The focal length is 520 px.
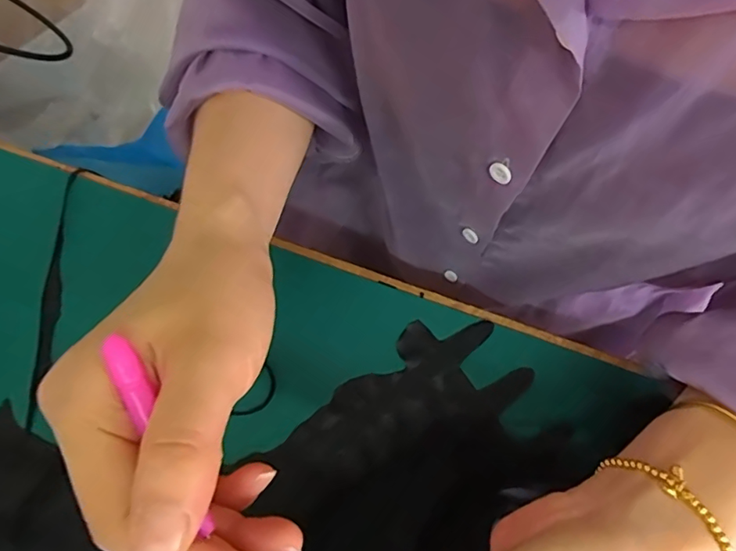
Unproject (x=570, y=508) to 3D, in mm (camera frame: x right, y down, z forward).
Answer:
(78, 89, 197)

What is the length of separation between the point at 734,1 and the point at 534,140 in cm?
9.2

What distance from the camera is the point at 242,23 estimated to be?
0.271 meters

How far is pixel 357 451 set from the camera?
312 mm

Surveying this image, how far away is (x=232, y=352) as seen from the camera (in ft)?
0.534

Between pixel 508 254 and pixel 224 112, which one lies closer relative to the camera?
pixel 224 112

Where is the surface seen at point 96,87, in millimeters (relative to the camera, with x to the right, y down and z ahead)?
(-550, -380, 1070)

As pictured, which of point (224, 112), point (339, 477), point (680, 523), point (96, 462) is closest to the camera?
point (96, 462)

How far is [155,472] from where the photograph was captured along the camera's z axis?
0.446 feet

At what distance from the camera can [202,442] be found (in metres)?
0.142

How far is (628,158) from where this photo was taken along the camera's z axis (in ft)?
0.661

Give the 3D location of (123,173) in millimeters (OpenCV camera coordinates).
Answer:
(-359, -150, 772)

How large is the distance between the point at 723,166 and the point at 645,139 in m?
0.029

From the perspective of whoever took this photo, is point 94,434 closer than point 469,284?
Yes

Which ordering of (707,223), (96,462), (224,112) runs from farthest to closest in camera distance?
(224,112) → (707,223) → (96,462)

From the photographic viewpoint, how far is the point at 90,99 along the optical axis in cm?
107.1

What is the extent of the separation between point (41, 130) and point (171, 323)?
107.1 cm

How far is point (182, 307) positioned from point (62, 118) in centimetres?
108.2

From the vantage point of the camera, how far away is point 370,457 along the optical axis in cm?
31.1

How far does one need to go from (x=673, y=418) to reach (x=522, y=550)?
0.102 meters

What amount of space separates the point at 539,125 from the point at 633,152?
3.8cm

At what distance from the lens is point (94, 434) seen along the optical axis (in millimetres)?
146

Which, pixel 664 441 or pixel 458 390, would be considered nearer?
pixel 664 441
